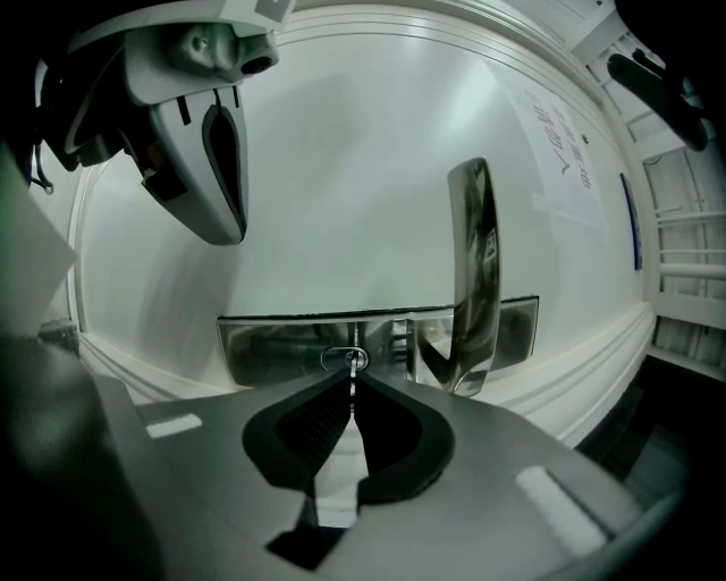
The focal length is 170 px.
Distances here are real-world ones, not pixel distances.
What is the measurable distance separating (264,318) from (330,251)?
85 millimetres

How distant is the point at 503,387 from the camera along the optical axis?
12.9 cm

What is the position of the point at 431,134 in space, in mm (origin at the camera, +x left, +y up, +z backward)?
(-70, 153, -129)

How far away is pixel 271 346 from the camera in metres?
0.135

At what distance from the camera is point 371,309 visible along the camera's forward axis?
144 millimetres

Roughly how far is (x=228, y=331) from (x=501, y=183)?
0.313 meters

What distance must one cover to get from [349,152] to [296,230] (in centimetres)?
8.7

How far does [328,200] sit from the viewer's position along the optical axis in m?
0.137

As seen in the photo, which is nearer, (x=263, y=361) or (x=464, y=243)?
(x=464, y=243)

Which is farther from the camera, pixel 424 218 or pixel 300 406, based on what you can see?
pixel 424 218

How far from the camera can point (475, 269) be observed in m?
0.076

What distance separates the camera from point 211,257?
0.138 meters

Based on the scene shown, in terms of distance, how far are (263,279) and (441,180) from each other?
0.608ft

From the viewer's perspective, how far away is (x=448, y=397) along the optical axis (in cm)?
6.9

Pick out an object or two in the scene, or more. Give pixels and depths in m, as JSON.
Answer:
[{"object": "steel lock plate", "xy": [272, 345], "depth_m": 0.135}, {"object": "round lock cylinder", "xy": [347, 360], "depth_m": 0.134}, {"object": "lever handle", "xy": [473, 272], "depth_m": 0.078}]

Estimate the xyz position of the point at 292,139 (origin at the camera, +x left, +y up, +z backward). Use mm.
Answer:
(67, 146, -130)

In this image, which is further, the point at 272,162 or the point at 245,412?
the point at 272,162

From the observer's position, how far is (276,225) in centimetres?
13.8
